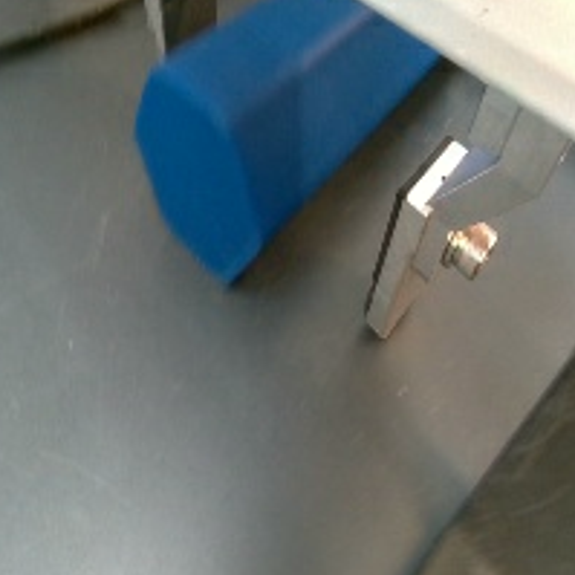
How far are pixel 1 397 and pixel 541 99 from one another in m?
0.125

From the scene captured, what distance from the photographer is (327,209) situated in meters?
0.158

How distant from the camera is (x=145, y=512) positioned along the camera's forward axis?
102mm

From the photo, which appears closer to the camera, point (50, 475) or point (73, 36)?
point (50, 475)

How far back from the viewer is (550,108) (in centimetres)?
6.6

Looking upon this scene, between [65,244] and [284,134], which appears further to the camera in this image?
[65,244]

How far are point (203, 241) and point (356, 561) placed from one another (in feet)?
0.245

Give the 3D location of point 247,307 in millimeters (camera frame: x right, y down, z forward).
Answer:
(-12, 4, 134)

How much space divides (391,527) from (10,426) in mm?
95

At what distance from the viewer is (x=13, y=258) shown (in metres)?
0.133

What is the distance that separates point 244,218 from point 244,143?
0.015 m

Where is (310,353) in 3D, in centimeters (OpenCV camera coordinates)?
(0.6, 1.4, 12.9)

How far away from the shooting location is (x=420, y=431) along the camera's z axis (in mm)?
121

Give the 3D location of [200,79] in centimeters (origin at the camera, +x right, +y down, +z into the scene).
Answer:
(-2.1, -3.8, 10.8)

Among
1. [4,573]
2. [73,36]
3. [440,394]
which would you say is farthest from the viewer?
[73,36]

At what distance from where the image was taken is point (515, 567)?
9.7 cm

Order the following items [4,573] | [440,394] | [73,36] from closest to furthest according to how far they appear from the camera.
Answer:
[4,573], [440,394], [73,36]

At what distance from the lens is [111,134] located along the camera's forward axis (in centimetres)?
16.7

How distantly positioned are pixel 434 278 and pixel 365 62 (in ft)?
0.180

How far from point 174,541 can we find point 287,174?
0.234ft

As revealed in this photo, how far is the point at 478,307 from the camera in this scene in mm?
144

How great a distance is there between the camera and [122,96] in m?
0.179

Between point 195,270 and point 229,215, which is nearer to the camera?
point 229,215
